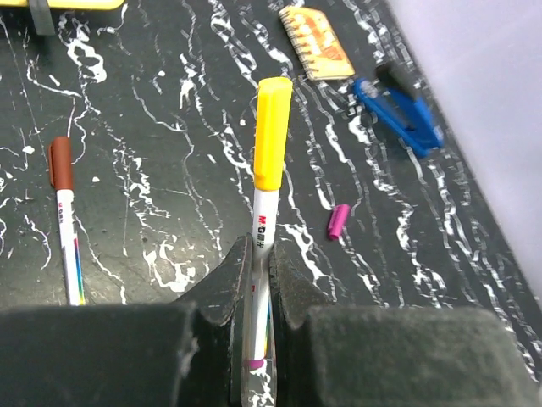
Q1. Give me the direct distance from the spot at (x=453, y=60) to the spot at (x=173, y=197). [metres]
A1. 0.57 metres

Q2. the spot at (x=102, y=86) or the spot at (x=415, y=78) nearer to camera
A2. the spot at (x=102, y=86)

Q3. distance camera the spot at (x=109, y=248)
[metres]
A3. 0.25 metres

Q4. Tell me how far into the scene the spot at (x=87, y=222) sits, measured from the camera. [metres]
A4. 0.24 metres

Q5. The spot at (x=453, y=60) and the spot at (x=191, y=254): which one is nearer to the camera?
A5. the spot at (x=191, y=254)

